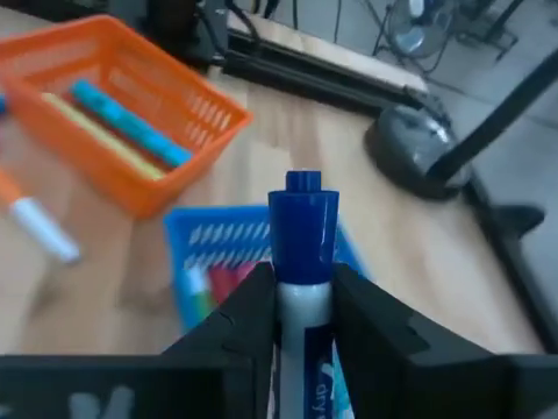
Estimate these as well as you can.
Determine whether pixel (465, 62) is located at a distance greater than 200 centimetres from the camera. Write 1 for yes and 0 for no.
1
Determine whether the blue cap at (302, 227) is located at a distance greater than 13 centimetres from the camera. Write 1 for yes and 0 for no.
0
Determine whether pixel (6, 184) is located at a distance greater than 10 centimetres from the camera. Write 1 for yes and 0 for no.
1
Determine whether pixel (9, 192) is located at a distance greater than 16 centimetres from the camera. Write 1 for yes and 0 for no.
1
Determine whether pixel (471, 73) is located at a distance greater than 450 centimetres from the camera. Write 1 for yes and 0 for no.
0
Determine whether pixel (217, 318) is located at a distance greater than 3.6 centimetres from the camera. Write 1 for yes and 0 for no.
1
